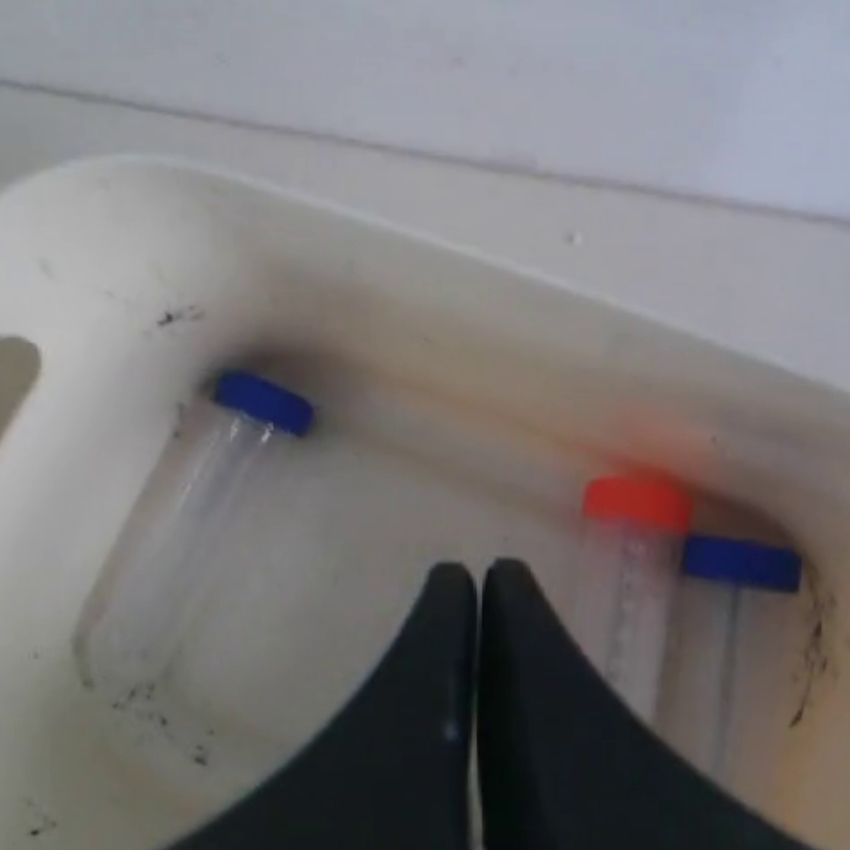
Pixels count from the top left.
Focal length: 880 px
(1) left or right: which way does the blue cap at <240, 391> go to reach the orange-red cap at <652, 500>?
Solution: right
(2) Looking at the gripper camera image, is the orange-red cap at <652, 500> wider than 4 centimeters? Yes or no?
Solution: No.
